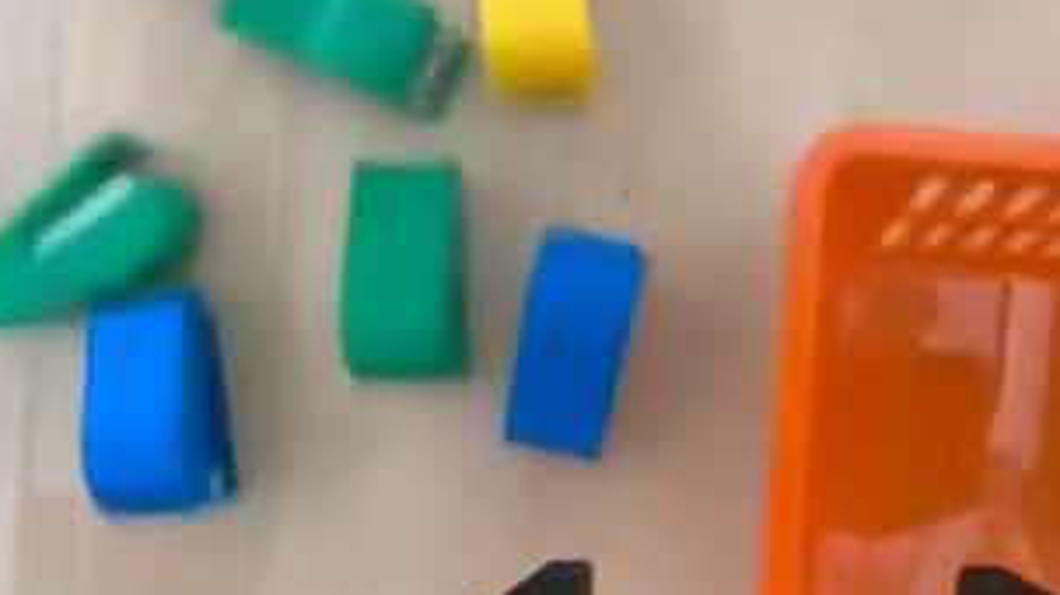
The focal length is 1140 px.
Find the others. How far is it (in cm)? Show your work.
Pixel: (400, 267)
Endpoints: (399, 163), (405, 380)
Apparent size = √((405 - 399)² + (380 - 163)²) = 217 px
Physical size ≈ 3.7 cm
Distance = focal length × physical size / apparent size = 1140 × 3.7 / 217 = 19.4 cm
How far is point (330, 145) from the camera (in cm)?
20.5
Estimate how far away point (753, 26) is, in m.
0.20
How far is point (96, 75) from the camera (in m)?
0.20
